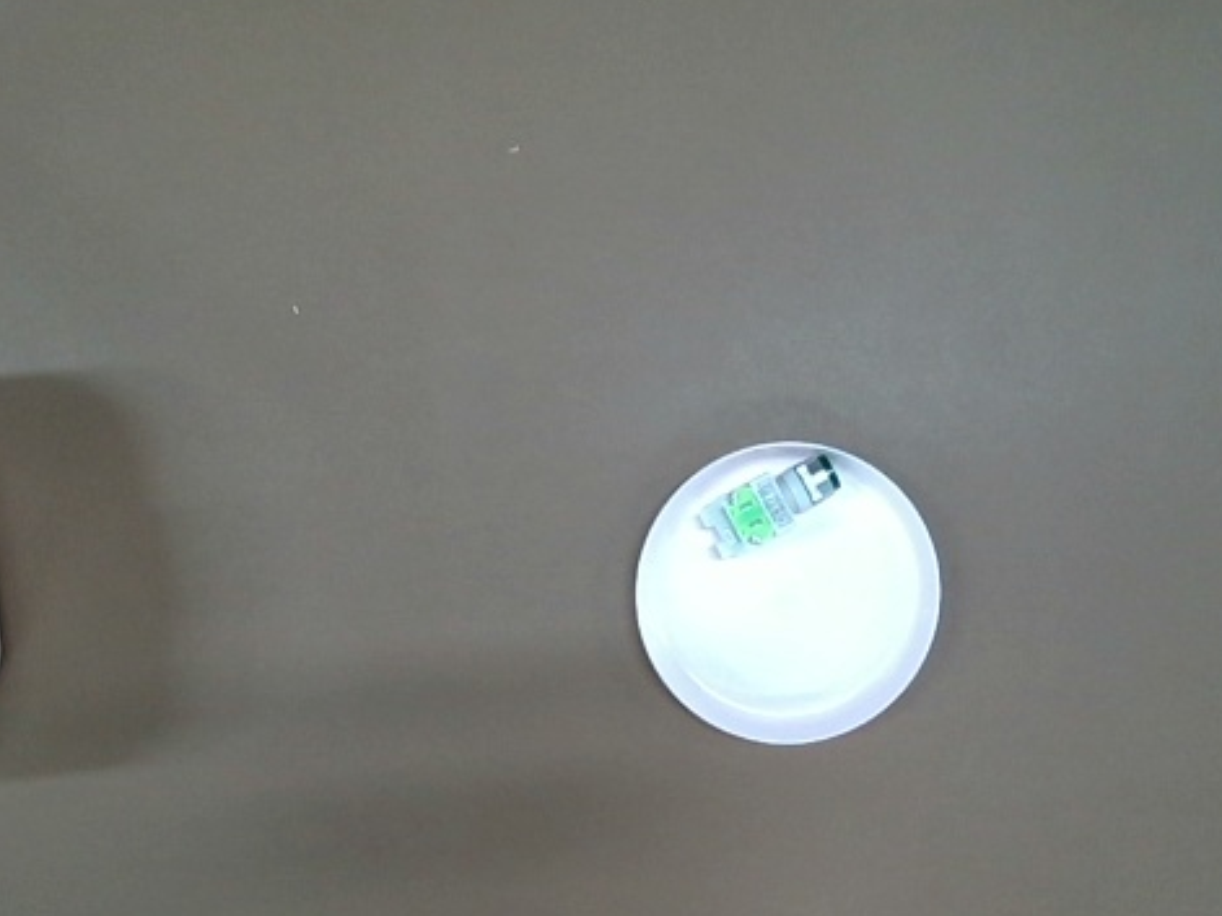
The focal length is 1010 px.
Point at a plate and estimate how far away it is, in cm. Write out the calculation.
Position in the image: (784, 642)
Edges: (636, 592), (940, 592)
Size in the image = 940 - 636 = 304 px
Physical size ≈ 18.6 cm
Depth = focal length * physical size / size in the image = 1010 * 18.6 / 304 = 61.8 cm
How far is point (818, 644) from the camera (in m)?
0.63
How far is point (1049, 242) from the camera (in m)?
0.60
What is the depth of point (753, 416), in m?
0.62
